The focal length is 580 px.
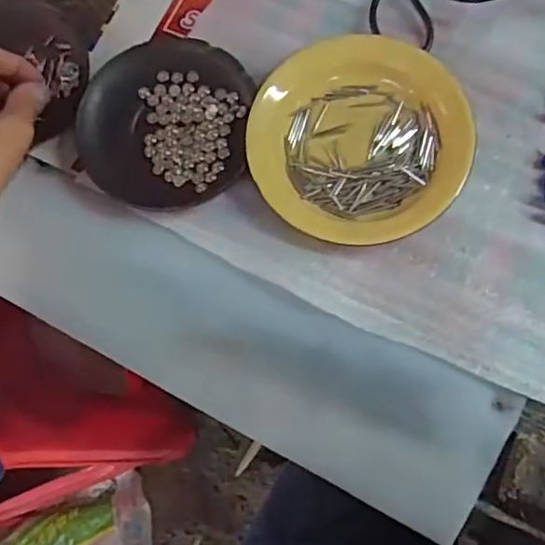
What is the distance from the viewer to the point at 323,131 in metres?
0.37

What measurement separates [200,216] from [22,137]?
11.5 centimetres

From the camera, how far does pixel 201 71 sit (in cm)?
38.4

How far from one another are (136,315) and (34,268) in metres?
0.07

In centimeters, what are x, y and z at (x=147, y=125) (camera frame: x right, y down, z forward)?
(-8.2, -9.7, 38.2)

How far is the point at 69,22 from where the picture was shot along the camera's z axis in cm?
41.2

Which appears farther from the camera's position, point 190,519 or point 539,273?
point 190,519

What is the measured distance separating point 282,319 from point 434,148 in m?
0.14

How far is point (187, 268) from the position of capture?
354mm

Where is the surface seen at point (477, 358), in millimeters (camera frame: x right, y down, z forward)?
(116, 49, 327)

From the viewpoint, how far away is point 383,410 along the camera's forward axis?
0.33 metres

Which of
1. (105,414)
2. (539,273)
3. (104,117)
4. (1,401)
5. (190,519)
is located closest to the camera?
(539,273)

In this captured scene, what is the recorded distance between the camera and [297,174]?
36.6 cm

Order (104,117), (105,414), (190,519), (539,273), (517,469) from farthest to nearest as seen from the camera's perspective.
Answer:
(190,519) → (105,414) → (104,117) → (539,273) → (517,469)

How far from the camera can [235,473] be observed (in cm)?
92.2

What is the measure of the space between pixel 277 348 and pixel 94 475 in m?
0.57

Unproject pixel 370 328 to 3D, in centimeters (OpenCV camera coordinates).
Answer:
(5.7, 3.2, 33.8)

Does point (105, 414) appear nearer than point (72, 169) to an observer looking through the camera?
No

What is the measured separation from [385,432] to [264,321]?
3.63 inches

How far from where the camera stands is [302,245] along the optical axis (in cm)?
35.2

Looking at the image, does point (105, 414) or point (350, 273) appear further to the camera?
point (105, 414)

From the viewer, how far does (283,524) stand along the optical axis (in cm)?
46.3

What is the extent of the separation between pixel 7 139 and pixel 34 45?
0.356 feet
